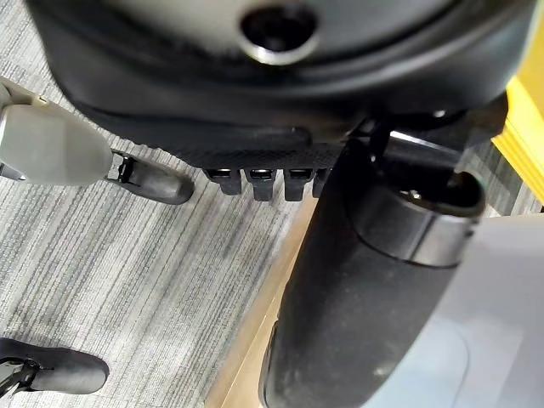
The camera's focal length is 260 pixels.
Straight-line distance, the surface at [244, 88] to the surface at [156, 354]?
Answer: 596 millimetres
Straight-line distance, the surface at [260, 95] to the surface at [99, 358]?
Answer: 617 millimetres
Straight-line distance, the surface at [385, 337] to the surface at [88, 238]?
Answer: 547 millimetres
